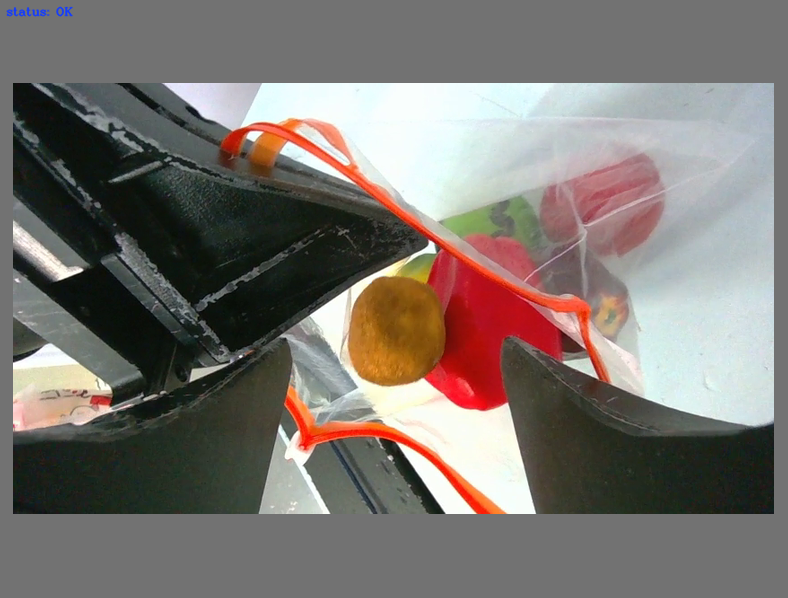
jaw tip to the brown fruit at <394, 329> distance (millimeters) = 22
